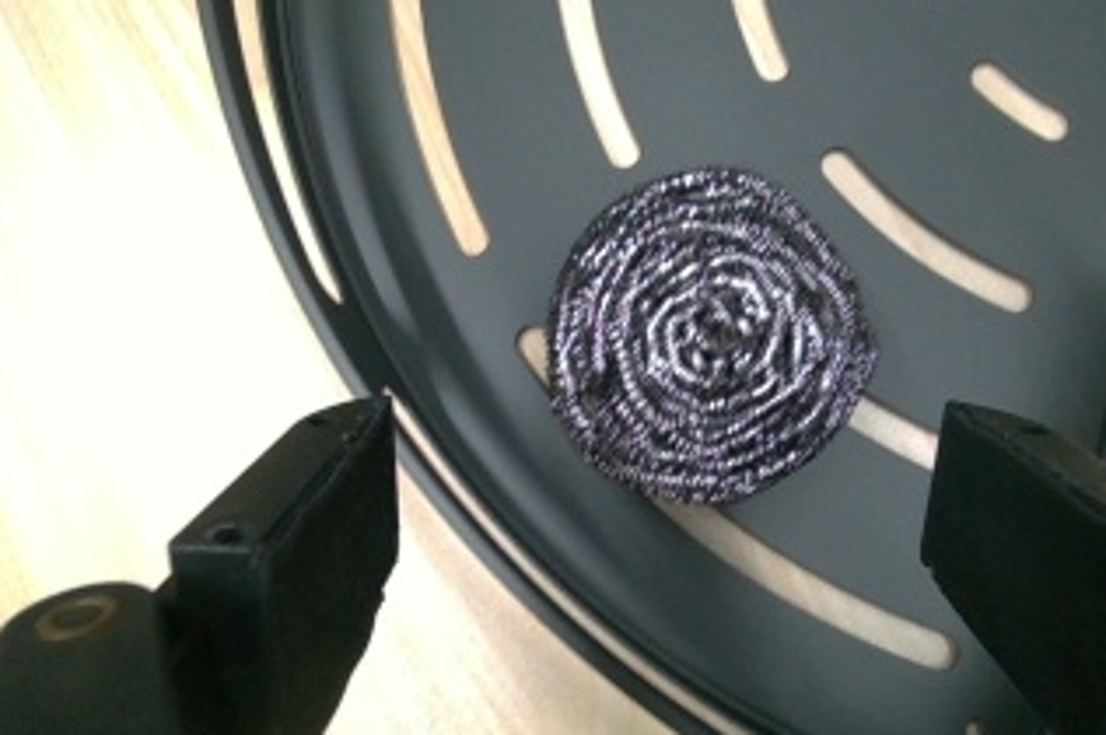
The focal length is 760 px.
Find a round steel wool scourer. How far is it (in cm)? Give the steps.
Pixel: (712, 355)
Endpoints: (565, 429), (836, 248)
Size in pixels = √((836 − 565)² + (429 − 248)²) = 326 px
Physical size ≈ 5.8 cm
Depth = focal length × physical size / size in pixels = 760 × 5.8 / 326 = 13.5 cm
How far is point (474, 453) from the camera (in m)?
0.170
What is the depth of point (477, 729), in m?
0.167
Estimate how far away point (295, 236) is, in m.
0.175
